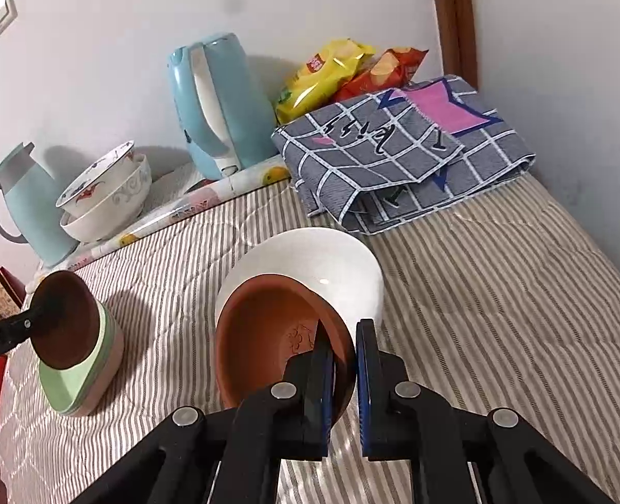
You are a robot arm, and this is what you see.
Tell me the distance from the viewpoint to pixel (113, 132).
19.3 inches

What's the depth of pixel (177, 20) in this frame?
15.3 inches

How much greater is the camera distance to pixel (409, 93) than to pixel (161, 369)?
2.9 inches

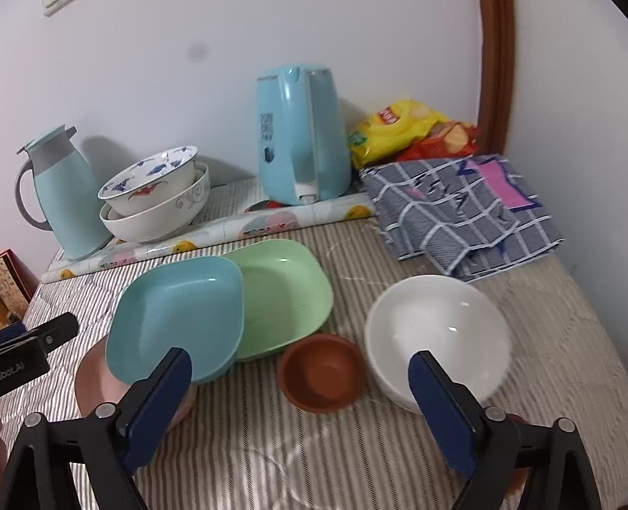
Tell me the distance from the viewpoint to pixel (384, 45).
16.3 inches

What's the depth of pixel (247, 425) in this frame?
8.3 inches

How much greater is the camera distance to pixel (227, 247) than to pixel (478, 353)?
7.0 inches

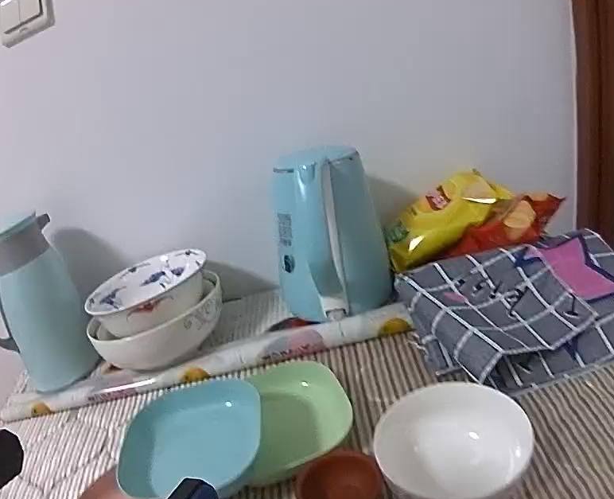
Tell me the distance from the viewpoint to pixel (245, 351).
22.3 inches

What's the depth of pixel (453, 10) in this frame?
24.4 inches

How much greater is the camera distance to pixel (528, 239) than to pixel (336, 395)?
3.1 inches

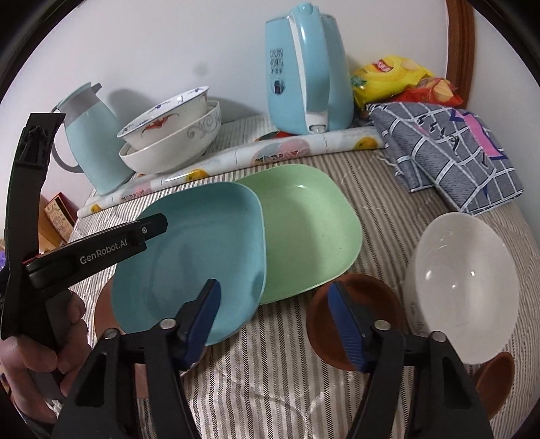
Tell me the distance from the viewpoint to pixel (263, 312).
6.7 inches

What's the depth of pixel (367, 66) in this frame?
11.1 inches

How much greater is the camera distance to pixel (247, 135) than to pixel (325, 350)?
8.6 inches

